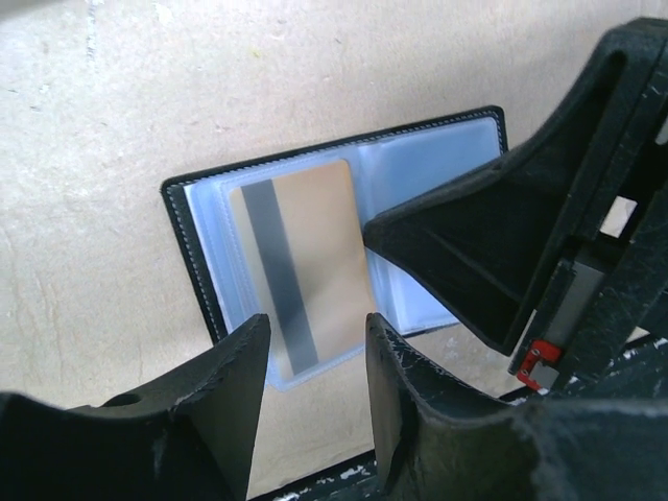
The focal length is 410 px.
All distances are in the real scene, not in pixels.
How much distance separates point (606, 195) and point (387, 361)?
6.7 centimetres

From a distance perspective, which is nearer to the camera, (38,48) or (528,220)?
(528,220)

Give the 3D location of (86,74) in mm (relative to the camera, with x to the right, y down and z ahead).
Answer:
(-97, -69, 154)

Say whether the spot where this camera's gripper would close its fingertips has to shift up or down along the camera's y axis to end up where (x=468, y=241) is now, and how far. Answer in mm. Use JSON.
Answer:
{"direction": "up", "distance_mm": 29}

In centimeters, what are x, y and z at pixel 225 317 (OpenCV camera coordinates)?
(-5.0, 2.8, 18.0)

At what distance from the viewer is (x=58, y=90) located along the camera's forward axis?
0.153 meters

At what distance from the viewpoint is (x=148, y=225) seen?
172 millimetres

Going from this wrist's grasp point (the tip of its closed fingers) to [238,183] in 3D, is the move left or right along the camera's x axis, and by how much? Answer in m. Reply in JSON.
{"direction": "left", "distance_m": 0.030}

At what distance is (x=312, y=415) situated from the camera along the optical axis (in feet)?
0.701

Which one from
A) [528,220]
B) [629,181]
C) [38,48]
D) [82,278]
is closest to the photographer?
[629,181]

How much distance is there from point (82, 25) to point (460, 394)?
7.05 inches

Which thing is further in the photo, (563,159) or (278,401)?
(278,401)

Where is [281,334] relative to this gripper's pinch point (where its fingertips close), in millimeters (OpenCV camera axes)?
(-16, 9, 24)

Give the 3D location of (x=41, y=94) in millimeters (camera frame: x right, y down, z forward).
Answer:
(-113, -61, 152)

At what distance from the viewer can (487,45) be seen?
0.616 ft

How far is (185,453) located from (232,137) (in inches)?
5.39

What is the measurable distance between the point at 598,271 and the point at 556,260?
0.48 inches

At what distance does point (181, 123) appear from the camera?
166mm

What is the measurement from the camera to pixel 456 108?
0.192m

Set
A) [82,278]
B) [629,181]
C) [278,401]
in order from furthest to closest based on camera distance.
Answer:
[278,401] > [82,278] > [629,181]

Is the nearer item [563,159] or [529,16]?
[563,159]

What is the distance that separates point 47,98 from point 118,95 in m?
0.025

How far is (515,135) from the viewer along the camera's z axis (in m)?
0.202

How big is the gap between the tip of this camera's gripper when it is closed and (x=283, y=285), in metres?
0.028

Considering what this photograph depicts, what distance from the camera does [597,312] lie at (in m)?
0.104

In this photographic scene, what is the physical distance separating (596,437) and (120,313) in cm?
18.8

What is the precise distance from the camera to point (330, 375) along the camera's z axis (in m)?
0.210
